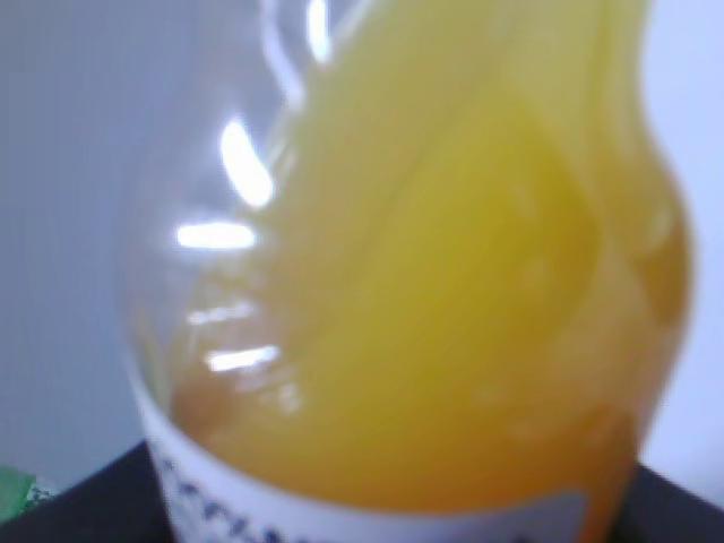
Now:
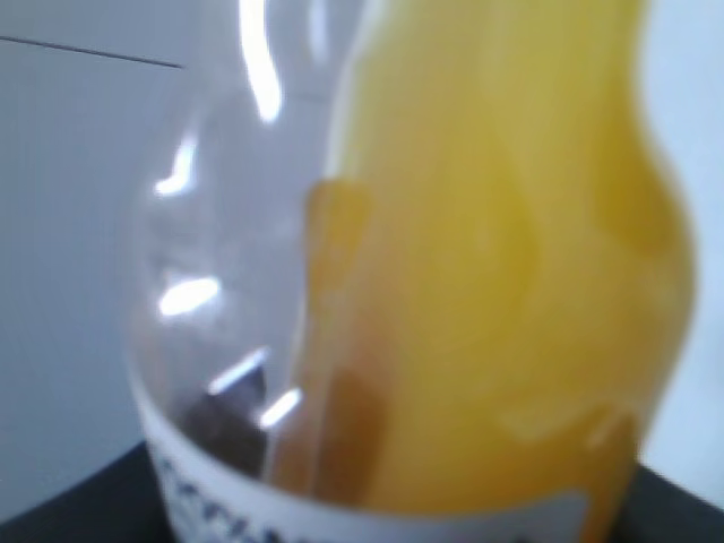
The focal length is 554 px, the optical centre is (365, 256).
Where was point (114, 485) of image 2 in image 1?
on the gripper
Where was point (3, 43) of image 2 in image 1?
out of view
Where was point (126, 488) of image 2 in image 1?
on the gripper
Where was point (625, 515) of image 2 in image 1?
on the gripper
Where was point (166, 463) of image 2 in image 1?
on the gripper
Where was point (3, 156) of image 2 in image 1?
out of view
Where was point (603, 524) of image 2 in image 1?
on the gripper
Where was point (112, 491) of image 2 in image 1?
on the gripper
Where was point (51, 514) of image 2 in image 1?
on the gripper
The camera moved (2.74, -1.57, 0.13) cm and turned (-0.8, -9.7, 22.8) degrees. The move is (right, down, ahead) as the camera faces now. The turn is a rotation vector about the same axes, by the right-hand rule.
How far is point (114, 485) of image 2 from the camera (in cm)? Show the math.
Same point in image 1: it moves with the camera, so can't triangulate
Depth by eye ≈ 7.3 cm
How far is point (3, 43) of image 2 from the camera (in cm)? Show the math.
Same point in image 1: out of view, so can't triangulate
Depth by eye ≈ 34.0 cm
